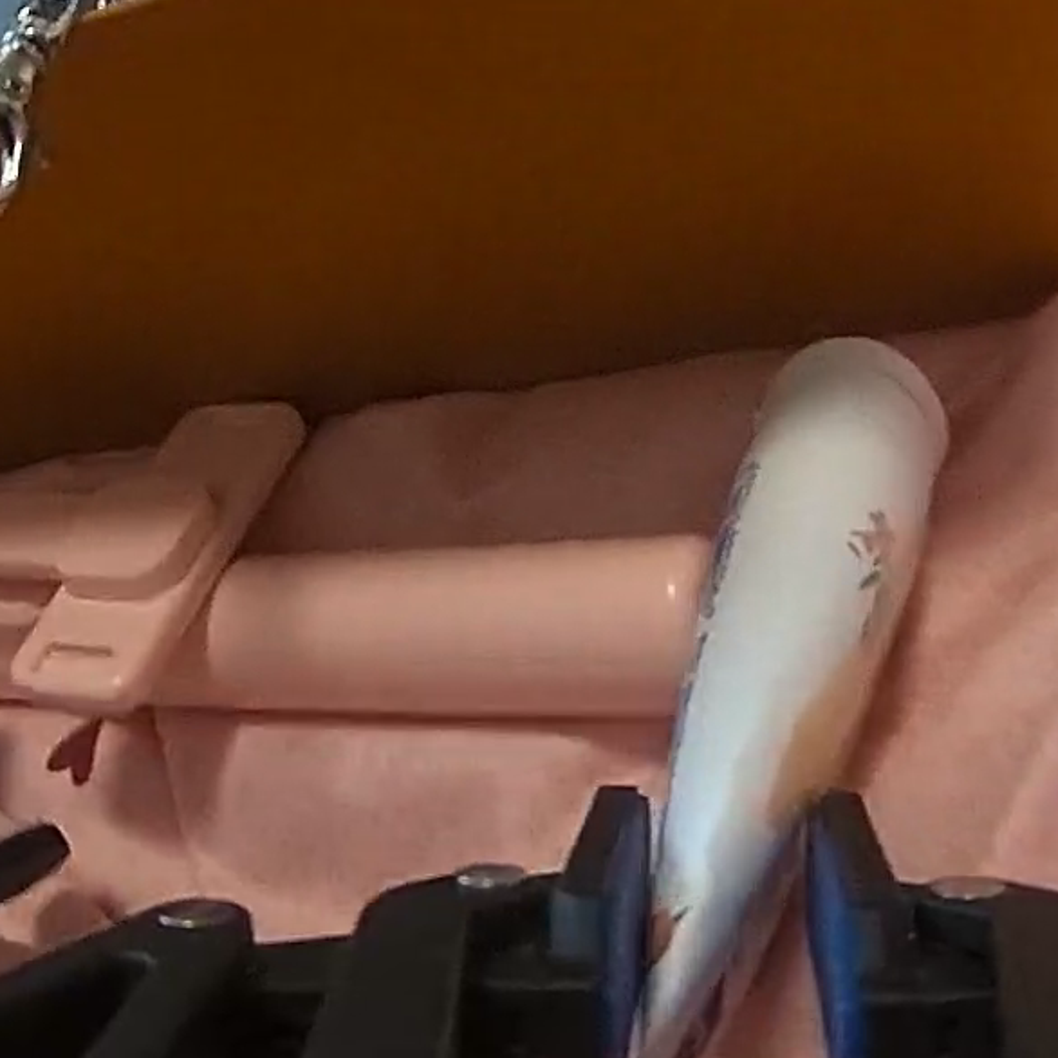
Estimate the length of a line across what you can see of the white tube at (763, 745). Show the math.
Actual size ≈ 2.0 cm
Edges: (675, 720), (842, 768)
Apparent size = sqrt((842 - 675)^2 + (768 - 720)^2) = 174 px
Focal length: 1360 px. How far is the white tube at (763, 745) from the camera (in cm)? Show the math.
Depth = focal length * actual size / apparent size = 1360 * 2.0 / 174 = 15.6 cm
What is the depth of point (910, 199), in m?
0.198
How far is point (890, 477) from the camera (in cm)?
17.5
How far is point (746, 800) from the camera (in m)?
0.144
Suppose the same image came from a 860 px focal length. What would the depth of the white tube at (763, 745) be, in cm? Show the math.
Depth = focal length * actual size / apparent size = 860 * 2.0 / 174 = 9.9 cm
